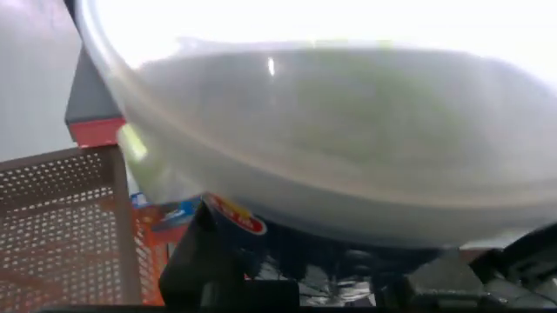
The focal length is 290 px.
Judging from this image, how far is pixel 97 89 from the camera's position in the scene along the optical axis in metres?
0.468

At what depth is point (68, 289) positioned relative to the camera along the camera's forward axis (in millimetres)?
405

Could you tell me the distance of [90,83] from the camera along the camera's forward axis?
472 millimetres
